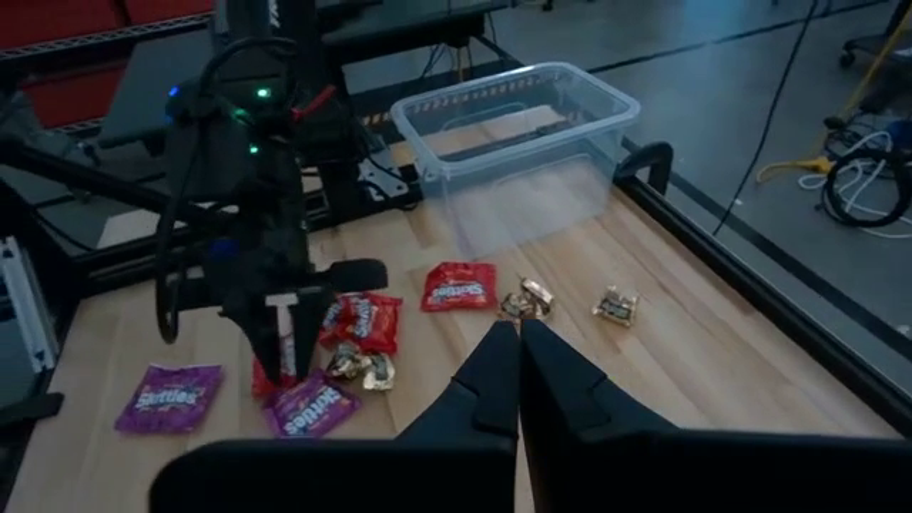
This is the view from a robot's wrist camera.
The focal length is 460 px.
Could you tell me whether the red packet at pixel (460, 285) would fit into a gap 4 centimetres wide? no
